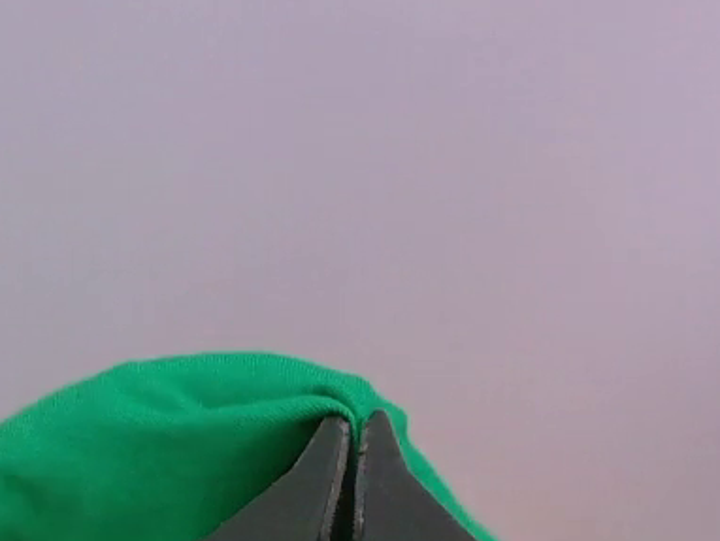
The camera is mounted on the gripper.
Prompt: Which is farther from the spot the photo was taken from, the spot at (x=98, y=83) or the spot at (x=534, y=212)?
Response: Between the spot at (x=98, y=83) and the spot at (x=534, y=212), the more distant from the lens is the spot at (x=534, y=212).

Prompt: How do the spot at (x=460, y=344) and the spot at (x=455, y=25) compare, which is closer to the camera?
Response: Between the spot at (x=460, y=344) and the spot at (x=455, y=25), the one closer to the camera is the spot at (x=455, y=25).

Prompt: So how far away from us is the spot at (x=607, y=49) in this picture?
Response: Seen from the camera, the spot at (x=607, y=49) lies at a depth of 19.2 inches.

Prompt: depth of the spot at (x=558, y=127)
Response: The spot at (x=558, y=127) lies at roughly 19.6 inches from the camera.

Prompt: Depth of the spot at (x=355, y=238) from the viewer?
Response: Measured from the camera, the spot at (x=355, y=238) is 19.1 inches away.

